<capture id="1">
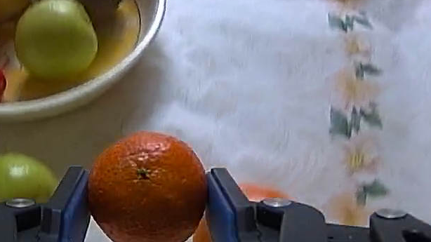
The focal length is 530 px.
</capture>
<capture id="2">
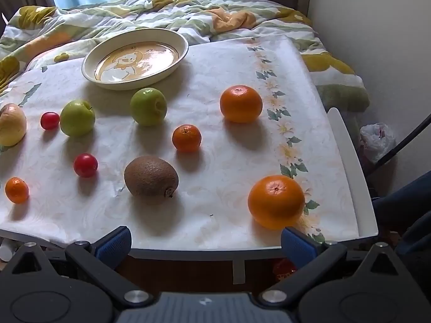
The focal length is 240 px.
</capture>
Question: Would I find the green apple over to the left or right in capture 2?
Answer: left

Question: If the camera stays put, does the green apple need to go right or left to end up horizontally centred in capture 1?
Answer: right

